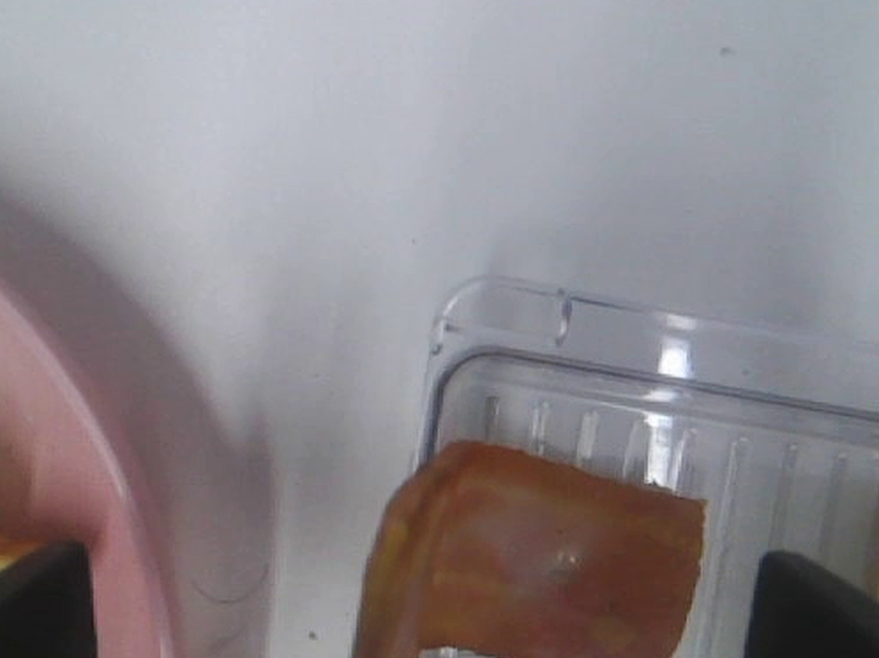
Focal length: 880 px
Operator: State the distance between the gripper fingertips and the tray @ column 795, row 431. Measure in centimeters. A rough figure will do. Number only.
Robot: 10
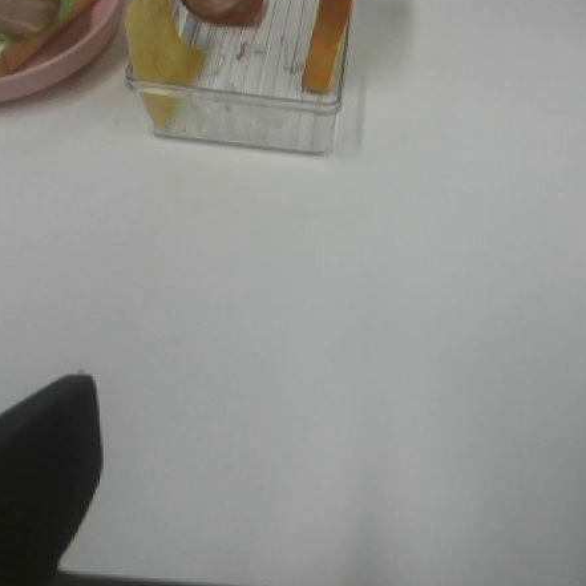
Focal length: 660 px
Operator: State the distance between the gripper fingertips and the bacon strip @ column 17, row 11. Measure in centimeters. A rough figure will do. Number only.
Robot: 44
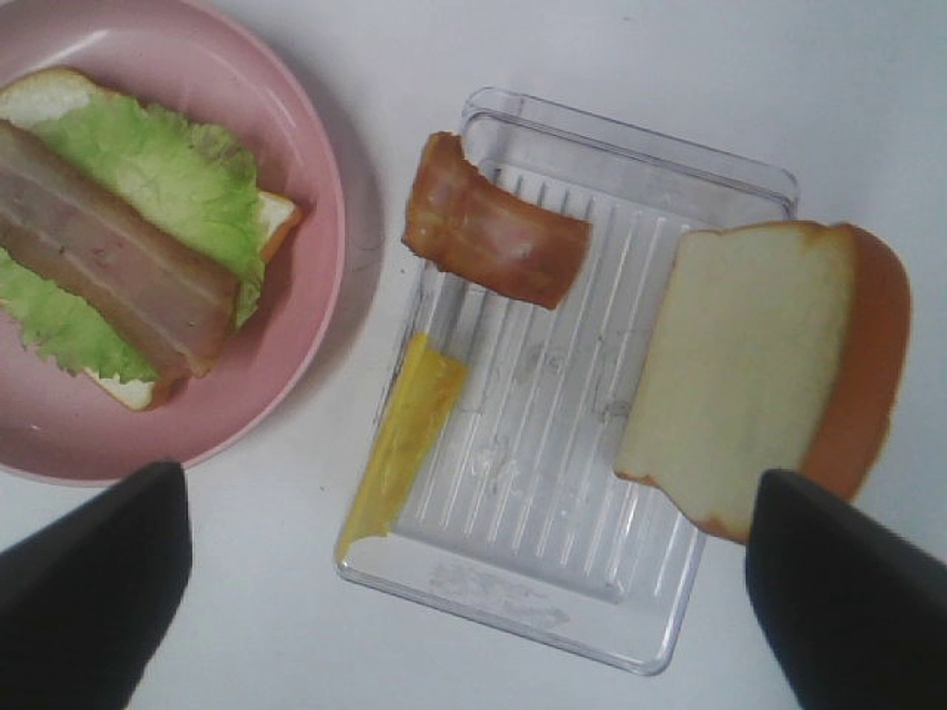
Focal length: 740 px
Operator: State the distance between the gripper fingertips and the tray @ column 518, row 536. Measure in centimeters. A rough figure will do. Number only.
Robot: 21
